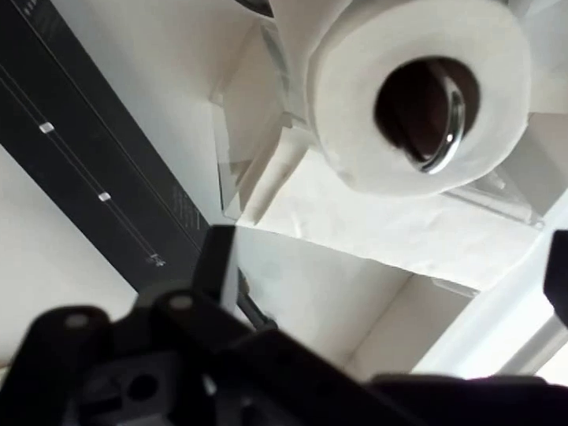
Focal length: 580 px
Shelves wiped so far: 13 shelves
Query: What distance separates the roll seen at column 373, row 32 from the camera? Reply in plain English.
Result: From the viewpoint of this photo, the roll seen at column 373, row 32 is 19.7 cm away.
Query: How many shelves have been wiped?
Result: 13 shelves
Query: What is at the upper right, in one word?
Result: Roll
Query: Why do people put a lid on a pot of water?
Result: A lid traps heat so the water boils faster.
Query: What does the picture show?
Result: A tilted close-up of a white paper roll with a shiny metal hook in its core, above a clear container of white paper, with black gripper parts in front.
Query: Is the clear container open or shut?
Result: It looks open, with white paper showing inside.
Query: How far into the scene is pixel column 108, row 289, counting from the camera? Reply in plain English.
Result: The distance between the lens and pixel column 108, row 289 is 70.3 cm.
